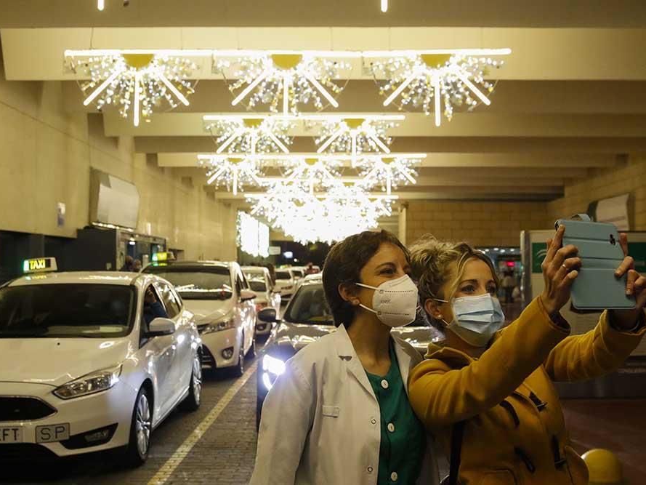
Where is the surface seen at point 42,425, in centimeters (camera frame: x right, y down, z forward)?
(-215, 140, 583)

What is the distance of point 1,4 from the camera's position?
475 inches

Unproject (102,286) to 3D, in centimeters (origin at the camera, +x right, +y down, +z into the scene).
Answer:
(-226, 45, 777)

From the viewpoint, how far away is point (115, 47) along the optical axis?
1474 centimetres

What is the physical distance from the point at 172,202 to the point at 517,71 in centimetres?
2156

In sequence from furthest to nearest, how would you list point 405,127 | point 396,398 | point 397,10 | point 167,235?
1. point 167,235
2. point 405,127
3. point 397,10
4. point 396,398

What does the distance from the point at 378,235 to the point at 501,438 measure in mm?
826

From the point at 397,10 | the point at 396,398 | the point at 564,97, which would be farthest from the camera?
the point at 564,97

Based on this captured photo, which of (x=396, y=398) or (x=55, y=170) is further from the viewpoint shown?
(x=55, y=170)

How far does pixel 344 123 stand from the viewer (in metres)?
17.6

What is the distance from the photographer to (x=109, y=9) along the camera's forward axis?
1210cm

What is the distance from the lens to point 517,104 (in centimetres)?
1784

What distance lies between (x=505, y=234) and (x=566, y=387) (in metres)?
36.4

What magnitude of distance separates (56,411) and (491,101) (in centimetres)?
1411

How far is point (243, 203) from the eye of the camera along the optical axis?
2044 inches

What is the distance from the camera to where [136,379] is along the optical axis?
21.7 feet

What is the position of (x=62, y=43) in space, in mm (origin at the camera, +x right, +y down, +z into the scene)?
(-5429, -4156, 15850)

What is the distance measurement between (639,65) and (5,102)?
1352 centimetres

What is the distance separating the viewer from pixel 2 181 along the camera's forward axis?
1656cm

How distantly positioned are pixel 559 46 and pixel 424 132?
21.7ft

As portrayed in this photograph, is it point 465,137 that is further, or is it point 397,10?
point 465,137

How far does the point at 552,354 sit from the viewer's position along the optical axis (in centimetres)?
282

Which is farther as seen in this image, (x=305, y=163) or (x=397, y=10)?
(x=305, y=163)
